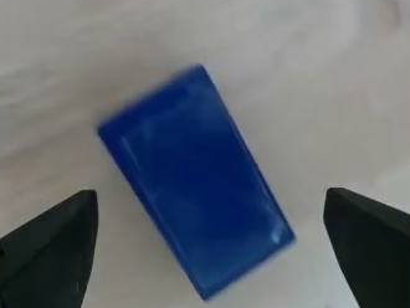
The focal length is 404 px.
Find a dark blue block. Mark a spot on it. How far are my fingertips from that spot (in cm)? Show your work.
Where the fingertips would meet: at (209, 202), depth ≈ 11.0 cm
Dark blue block: at (195, 180), depth ≈ 10.9 cm
Ahead = object depth - fingertip depth = 10.9 - 11.0 = -0.1 cm
Right of the fingertips ≈ -0.4 cm
Down from the fingertips ≈ -0.6 cm
Total distance = sqrt(ahead^2 + right^2 + down^2) = sqrt((-0.1)^2 + (-0.4)^2 + (-0.6)^2) = 0.7 cm
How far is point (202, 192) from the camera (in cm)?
11.0
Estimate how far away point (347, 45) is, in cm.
13.2
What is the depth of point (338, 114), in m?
0.135
